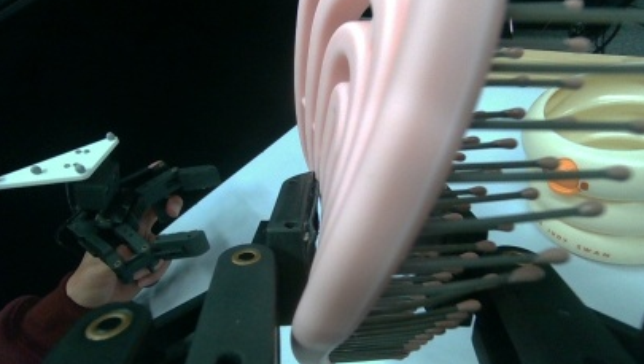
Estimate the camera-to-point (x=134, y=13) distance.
~84.8 cm.

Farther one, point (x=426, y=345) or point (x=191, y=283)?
Point (x=191, y=283).

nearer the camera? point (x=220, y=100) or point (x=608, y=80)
Point (x=608, y=80).

